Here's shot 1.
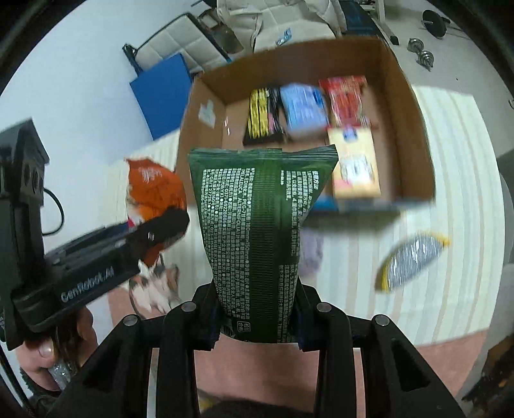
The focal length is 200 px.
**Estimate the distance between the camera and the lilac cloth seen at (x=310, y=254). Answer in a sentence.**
I'd estimate 29.1 cm.

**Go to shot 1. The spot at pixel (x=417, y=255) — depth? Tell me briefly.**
Looks like 21.9 cm.

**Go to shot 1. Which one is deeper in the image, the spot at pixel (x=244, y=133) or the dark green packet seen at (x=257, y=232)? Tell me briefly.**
Farther: the spot at pixel (x=244, y=133)

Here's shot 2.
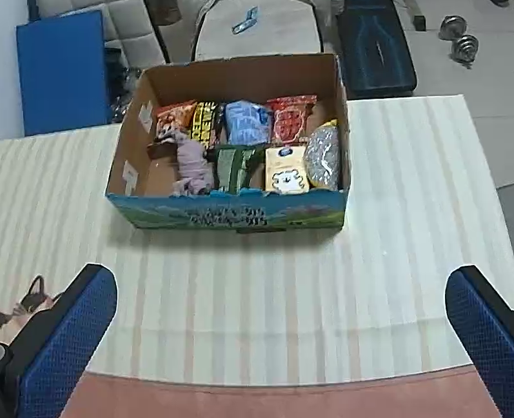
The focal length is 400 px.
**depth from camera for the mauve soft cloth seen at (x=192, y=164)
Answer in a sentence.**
Its depth is about 59.5 cm.

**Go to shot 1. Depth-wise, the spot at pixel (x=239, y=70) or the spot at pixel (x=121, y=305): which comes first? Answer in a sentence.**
The nearer one is the spot at pixel (x=239, y=70).

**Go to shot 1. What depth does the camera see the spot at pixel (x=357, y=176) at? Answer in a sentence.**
It's 22.0 cm away.

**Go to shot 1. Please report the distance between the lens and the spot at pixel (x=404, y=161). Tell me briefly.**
22.3 cm, roughly.

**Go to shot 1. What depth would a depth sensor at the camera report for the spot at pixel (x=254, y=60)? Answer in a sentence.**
The depth is 26.0 cm.

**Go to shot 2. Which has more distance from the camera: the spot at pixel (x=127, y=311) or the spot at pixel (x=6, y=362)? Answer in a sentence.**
The spot at pixel (x=127, y=311) is the more distant one.

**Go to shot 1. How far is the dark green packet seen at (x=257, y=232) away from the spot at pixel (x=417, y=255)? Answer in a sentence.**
I'd say 28.7 cm.

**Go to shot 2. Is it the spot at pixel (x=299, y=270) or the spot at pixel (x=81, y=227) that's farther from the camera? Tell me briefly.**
the spot at pixel (x=81, y=227)

